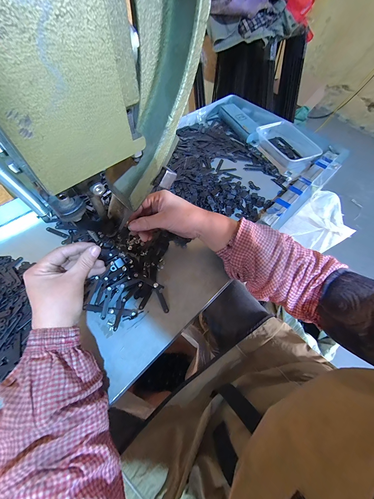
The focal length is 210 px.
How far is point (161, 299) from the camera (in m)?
0.343
